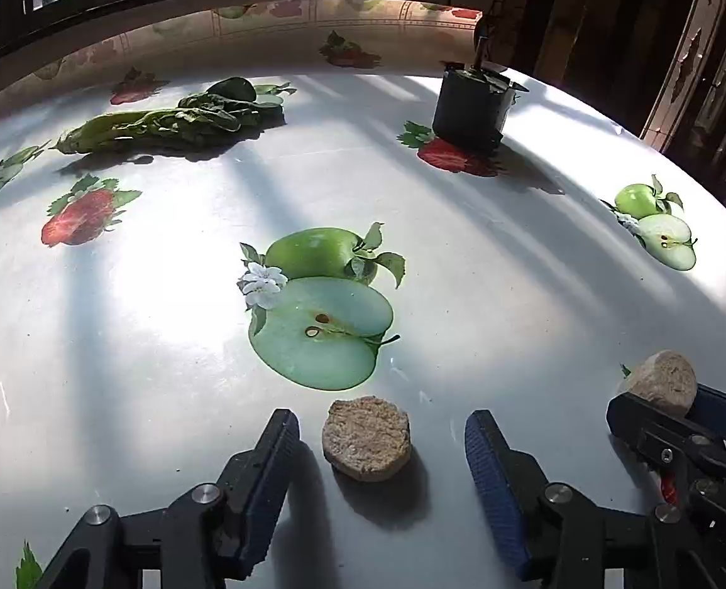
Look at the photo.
In three-dimensional space, how far apart are the desk at [510, 296] and the surface at [517, 413]?
A. 62 millimetres
B. 127 millimetres
C. 15 millimetres
D. 31 millimetres
A

I'd like the distance from the camera to the surface at [296, 489].
A. 112 millimetres
B. 188 millimetres
A

what is distance of the desk at [510, 296] to the camera
A. 178 millimetres
B. 104 millimetres
A

